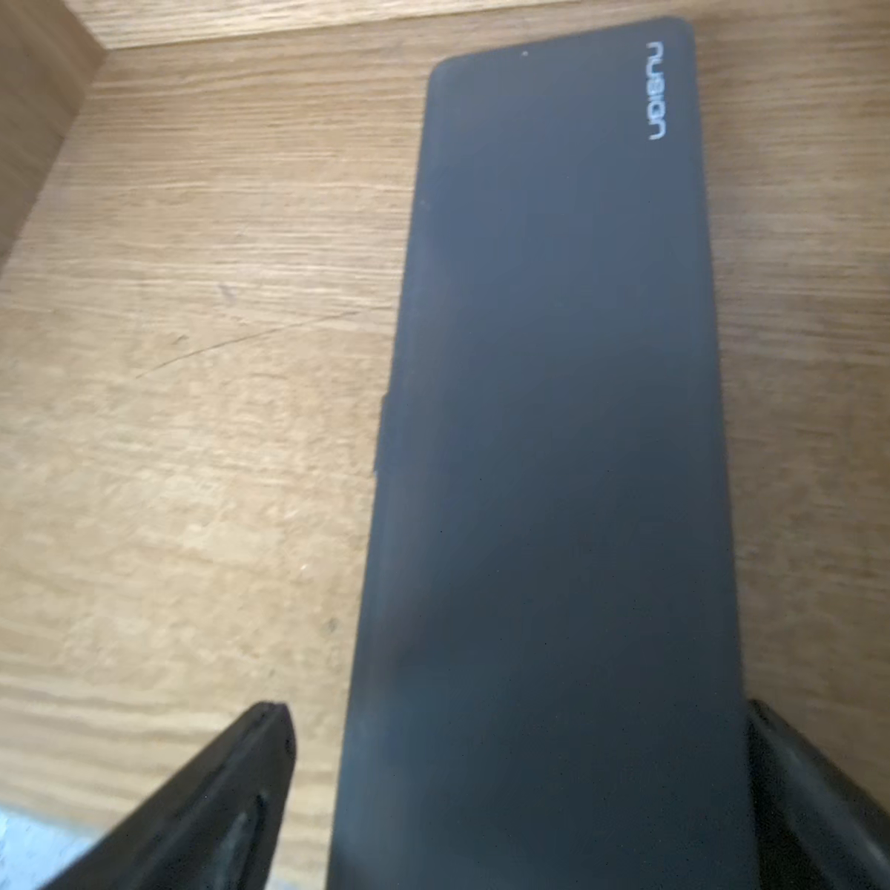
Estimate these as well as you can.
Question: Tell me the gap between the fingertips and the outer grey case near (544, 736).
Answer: 0.6 inches

